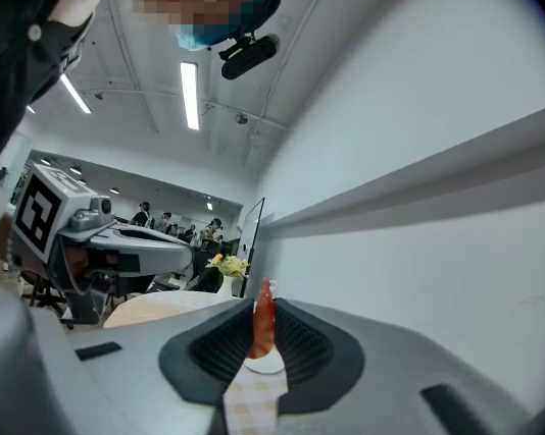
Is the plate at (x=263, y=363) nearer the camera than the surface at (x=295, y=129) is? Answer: Yep
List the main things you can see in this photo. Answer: gripper, reddish-orange object, white plate, yellow flowers, table, people
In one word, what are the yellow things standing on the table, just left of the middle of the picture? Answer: flowers
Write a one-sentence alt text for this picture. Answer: A gripper holds a reddish-orange object above a table in a white room, with people in the background.
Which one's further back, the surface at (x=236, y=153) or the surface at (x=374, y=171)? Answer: The surface at (x=236, y=153)
